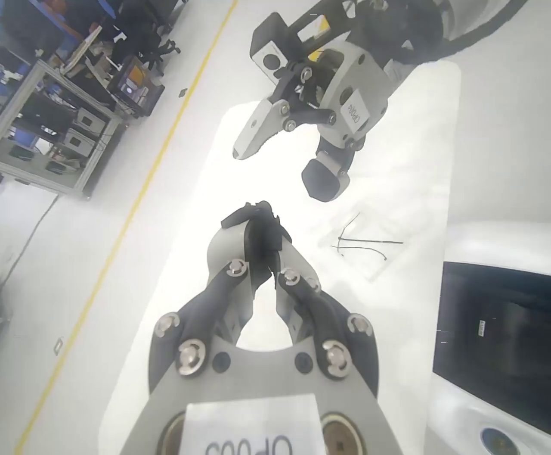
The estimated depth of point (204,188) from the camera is 1.9 feet.
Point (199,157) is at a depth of 5.8 feet.
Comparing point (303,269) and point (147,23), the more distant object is point (147,23).
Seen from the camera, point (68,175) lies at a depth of 7.8 feet.
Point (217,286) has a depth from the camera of 0.3 feet.
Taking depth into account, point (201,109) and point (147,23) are 6.6 feet apart.
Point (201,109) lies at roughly 6.5 feet from the camera.
